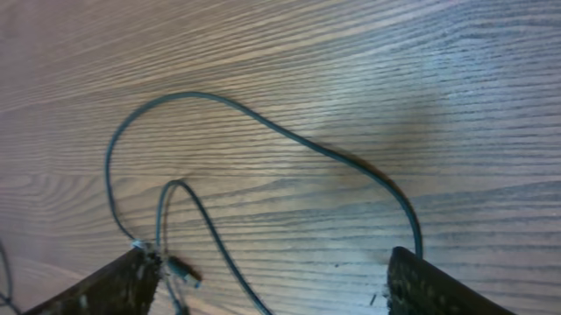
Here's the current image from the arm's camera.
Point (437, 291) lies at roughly 2.7 inches from the camera.
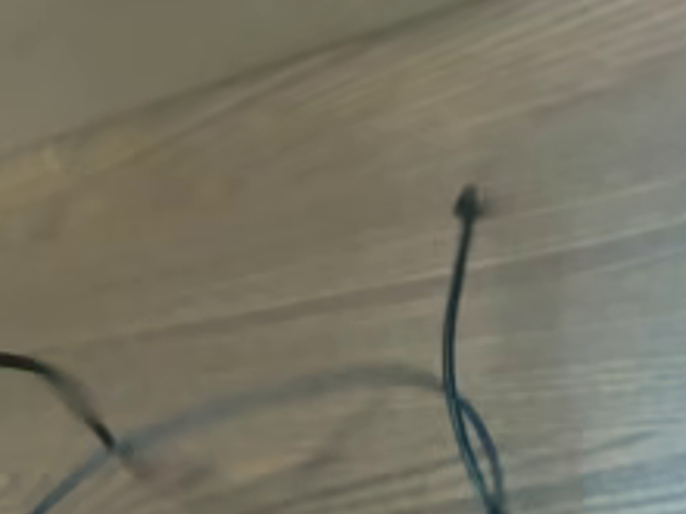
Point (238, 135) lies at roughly 26.4 inches from the camera.
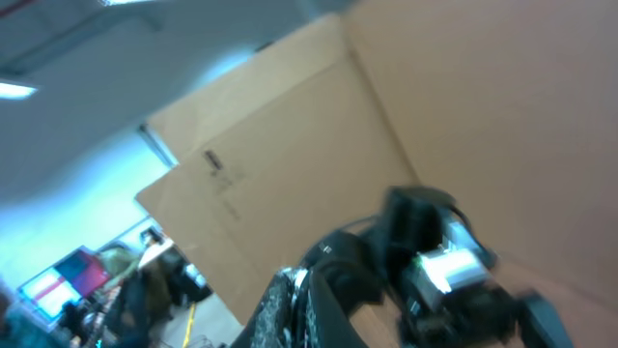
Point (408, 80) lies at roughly 29.2 inches from the camera.
